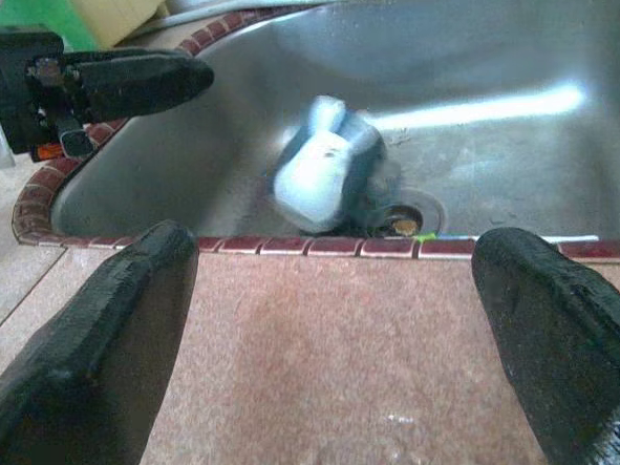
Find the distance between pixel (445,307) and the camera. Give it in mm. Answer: 119 millimeters.
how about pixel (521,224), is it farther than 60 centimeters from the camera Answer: Nope.
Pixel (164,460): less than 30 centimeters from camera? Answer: Yep.
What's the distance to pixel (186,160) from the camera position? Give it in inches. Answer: 15.4 inches.
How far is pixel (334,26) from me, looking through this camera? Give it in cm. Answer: 39.9 centimeters.
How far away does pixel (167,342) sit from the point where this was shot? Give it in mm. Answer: 81 millimeters.
